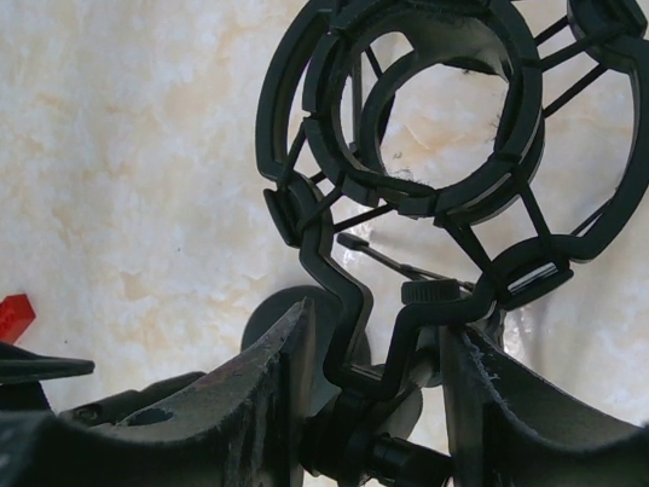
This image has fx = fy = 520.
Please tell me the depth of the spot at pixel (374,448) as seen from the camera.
12.2 centimeters
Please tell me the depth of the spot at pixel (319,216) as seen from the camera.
13.4 centimeters
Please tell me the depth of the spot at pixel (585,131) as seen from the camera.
29.3 centimeters
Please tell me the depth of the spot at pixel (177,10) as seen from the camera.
47.4 centimeters
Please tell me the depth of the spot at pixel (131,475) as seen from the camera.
4.8 centimeters
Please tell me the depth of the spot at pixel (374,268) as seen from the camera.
37.6 centimeters
